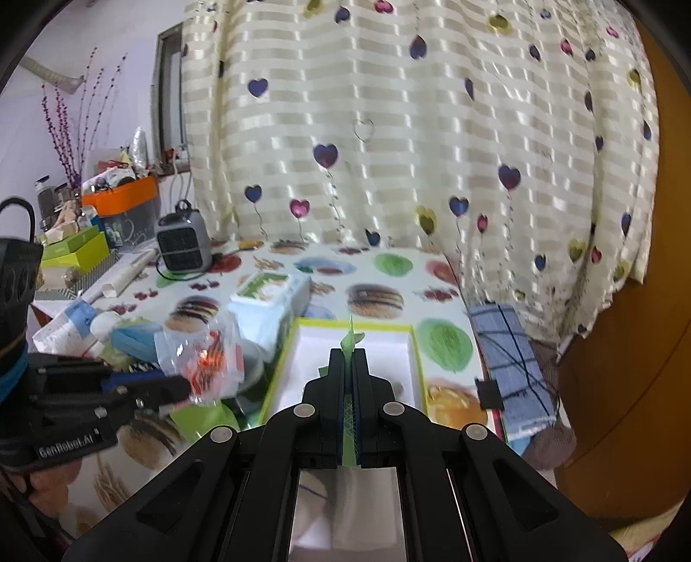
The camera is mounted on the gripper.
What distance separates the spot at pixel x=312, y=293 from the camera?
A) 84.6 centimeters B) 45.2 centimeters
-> B
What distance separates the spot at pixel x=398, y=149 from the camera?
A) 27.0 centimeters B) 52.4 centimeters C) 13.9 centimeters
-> B
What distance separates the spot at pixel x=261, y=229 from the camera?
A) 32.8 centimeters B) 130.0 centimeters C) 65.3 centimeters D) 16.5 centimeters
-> C
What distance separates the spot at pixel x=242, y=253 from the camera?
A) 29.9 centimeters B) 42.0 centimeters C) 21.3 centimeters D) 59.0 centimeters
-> D
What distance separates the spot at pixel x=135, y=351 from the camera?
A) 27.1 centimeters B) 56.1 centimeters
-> A
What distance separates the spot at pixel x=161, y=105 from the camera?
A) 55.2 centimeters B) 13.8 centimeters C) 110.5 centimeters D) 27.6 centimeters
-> A
